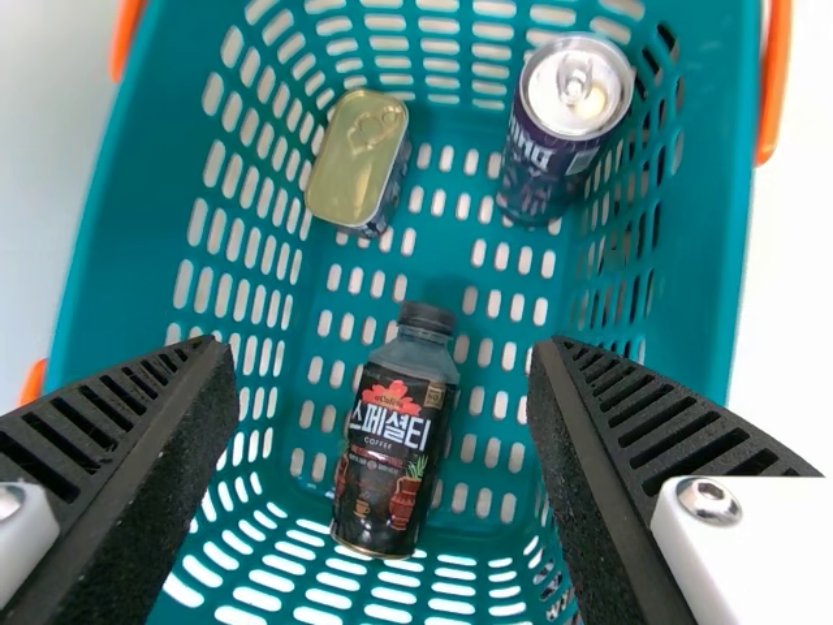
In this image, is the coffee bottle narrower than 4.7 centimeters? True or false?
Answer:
False.
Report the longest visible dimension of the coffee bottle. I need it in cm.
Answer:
16.1 centimeters.
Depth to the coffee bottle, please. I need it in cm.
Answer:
31.9 centimeters.
